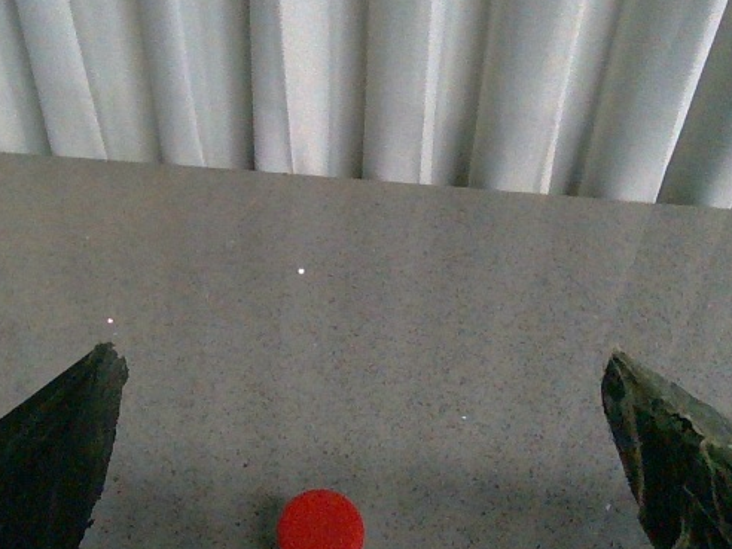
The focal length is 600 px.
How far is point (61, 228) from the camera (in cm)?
62.3
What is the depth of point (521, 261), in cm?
57.4
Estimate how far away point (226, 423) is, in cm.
40.1
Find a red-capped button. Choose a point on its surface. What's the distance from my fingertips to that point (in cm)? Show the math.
Where the fingertips would meet: at (355, 367), depth: about 10.2 cm
Red-capped button: at (322, 531), depth: about 25.5 cm
Forward = object depth - fingertip depth = 25.5 - 10.2 = 15.3 cm
Right of the fingertips: about -0.1 cm
Down from the fingertips: about 10.3 cm
Straight-line distance = sqrt(forward^2 + right^2 + down^2) = sqrt(15.3^2 + (-0.1)^2 + 10.3^2) = 18.4 cm
